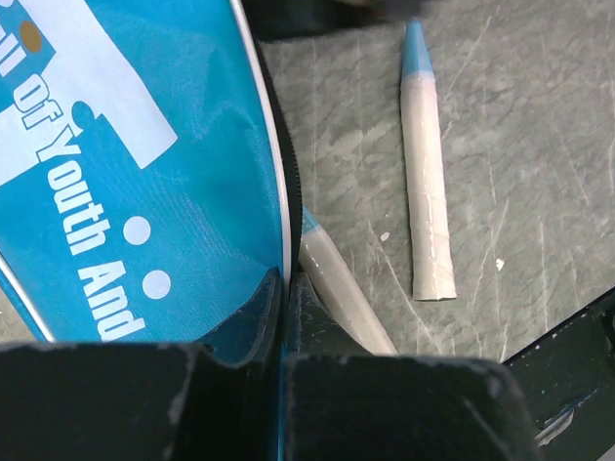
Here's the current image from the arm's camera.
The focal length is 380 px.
- closer to camera (the surface at (480, 448) vs the surface at (592, 385)): surface at (480, 448)
- the surface at (89, 137) camera depth (centimetres): 17.5
- farther from camera (the surface at (592, 39) vs the surface at (494, 272)): surface at (592, 39)
